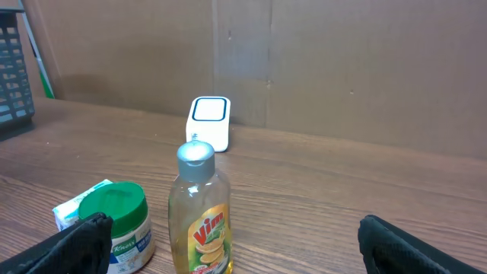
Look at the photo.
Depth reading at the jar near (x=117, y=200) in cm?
26.3

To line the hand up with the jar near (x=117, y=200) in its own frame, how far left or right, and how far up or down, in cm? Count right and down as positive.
[-13.4, 10.1]

